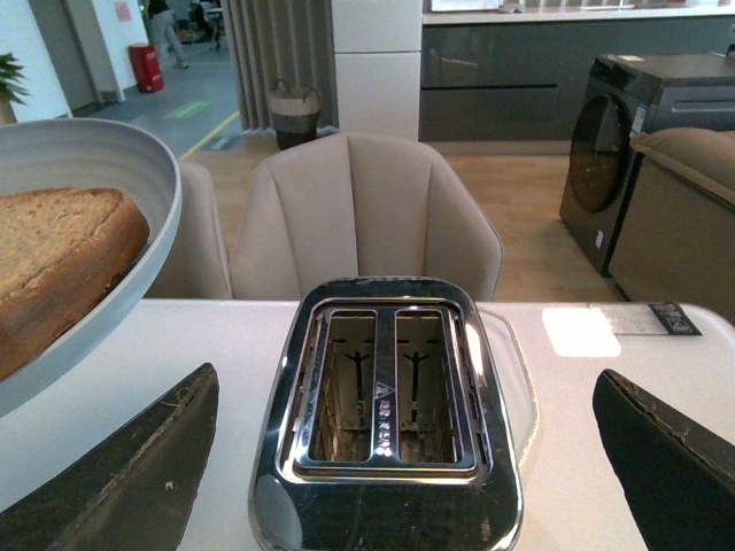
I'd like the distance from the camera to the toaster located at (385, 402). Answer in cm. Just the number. 29.9
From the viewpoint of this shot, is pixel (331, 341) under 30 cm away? no
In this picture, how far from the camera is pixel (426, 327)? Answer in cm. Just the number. 38.9
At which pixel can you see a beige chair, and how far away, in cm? (368, 207), 90.7 cm
